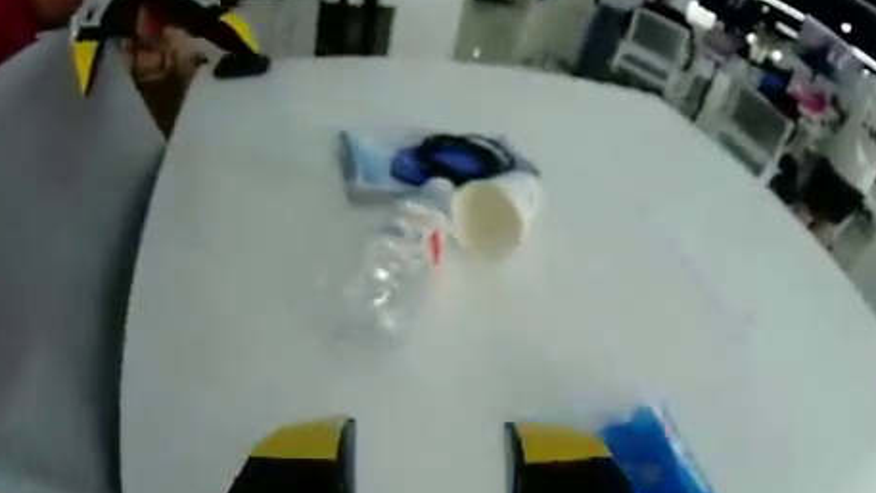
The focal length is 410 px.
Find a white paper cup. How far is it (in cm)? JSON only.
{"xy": [493, 210], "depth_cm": 33.7}
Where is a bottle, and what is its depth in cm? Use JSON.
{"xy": [384, 296], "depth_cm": 24.7}
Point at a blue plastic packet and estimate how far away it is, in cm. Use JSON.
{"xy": [646, 449], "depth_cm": 21.1}
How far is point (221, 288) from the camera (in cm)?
28.2
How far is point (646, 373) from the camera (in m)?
0.295
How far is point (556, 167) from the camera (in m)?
0.524
